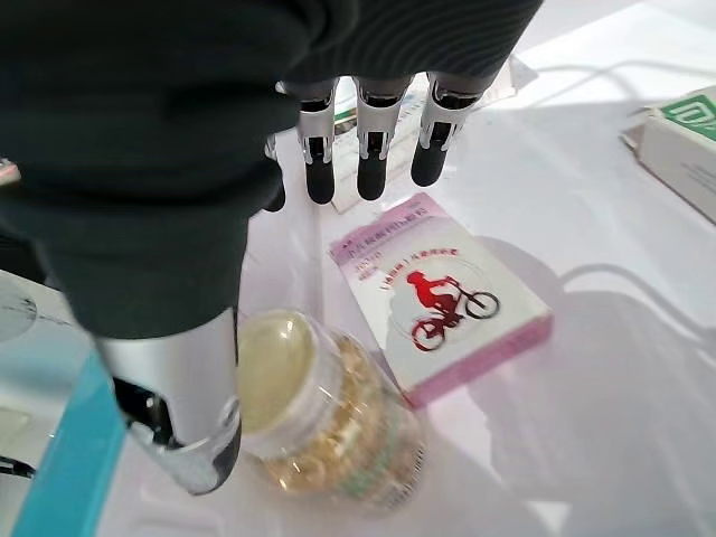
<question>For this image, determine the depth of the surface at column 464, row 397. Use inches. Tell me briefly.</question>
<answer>In camera coordinates, the surface at column 464, row 397 has a depth of 5.7 inches.</answer>
